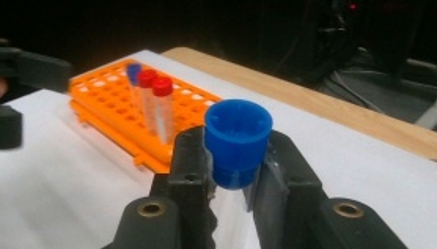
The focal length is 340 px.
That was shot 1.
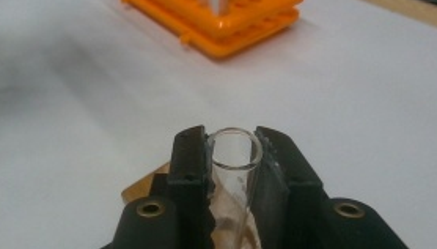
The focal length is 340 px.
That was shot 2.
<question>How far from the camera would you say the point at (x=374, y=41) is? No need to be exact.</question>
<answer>approx. 38 cm</answer>
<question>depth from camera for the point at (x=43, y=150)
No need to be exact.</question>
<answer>approx. 27 cm</answer>
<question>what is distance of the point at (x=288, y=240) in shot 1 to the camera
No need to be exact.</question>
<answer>approx. 8 cm</answer>
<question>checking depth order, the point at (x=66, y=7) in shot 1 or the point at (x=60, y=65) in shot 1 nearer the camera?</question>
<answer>the point at (x=60, y=65) in shot 1</answer>
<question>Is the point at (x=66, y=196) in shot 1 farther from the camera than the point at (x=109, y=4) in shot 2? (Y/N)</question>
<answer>N</answer>
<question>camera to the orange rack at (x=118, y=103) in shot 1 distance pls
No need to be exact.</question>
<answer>approx. 43 cm</answer>
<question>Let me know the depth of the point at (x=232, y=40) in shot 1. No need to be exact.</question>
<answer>approx. 178 cm</answer>
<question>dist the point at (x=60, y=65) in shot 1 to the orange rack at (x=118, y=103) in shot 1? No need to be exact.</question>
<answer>approx. 18 cm</answer>
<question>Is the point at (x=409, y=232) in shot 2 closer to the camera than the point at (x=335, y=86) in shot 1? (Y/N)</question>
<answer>Y</answer>
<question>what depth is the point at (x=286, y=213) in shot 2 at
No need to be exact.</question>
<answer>approx. 8 cm</answer>
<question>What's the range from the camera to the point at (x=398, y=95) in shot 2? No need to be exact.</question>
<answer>approx. 32 cm</answer>
